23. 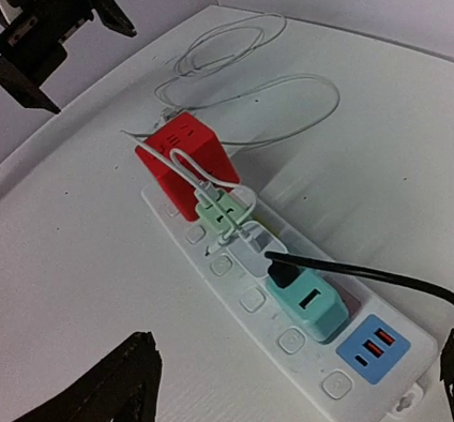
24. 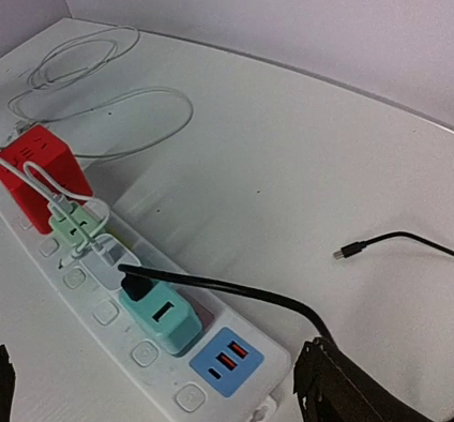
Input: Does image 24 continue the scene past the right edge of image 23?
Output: Yes.
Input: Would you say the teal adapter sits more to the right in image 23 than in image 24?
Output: Yes.
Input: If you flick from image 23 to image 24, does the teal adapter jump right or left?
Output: Left.
